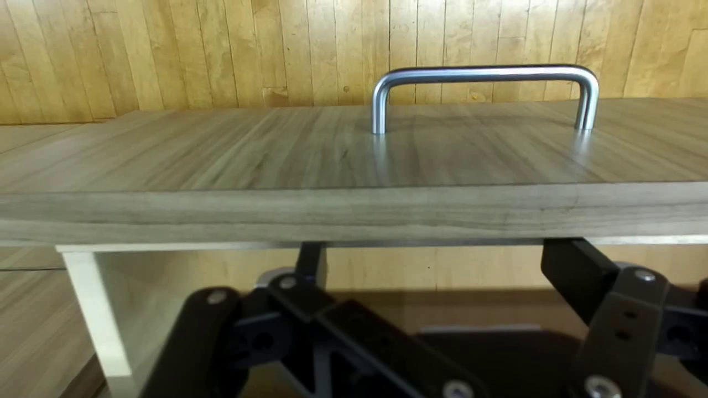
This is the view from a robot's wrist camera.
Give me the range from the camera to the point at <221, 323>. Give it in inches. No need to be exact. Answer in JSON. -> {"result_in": 4}
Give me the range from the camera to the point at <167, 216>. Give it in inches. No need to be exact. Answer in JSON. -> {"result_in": 6}
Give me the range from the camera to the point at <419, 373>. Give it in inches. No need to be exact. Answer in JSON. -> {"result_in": 3}
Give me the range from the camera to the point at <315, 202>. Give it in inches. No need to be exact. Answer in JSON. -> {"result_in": 6}
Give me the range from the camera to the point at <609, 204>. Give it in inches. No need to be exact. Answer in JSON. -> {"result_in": 5}
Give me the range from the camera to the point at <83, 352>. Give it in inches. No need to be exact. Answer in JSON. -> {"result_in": 9}
